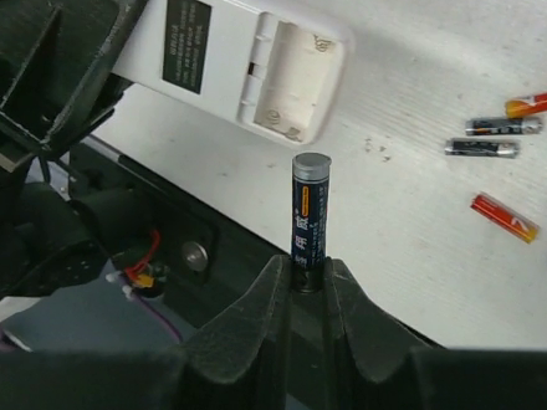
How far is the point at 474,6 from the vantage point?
0.279 meters

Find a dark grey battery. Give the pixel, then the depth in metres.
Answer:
(308, 206), 0.129 metres

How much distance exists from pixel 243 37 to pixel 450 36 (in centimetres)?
17.3

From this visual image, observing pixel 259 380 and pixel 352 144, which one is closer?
pixel 259 380

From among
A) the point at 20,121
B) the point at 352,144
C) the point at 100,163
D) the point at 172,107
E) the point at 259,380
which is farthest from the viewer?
the point at 100,163

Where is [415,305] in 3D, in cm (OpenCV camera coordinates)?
(10.7, 7.5, 36.0)

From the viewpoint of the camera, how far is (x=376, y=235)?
0.362m

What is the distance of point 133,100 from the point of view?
0.468 metres

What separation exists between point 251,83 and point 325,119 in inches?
1.23

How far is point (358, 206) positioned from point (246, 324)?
0.283 m

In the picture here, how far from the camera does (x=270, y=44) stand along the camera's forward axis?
17.4cm

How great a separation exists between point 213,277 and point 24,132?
29.0 cm

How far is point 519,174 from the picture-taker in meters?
0.291

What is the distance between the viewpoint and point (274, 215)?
41.2 centimetres

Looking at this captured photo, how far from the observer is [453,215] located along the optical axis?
0.323 metres

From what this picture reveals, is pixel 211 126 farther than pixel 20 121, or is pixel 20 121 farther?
pixel 211 126

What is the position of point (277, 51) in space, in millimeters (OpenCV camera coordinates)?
(2, -56, 180)

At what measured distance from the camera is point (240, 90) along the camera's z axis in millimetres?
188
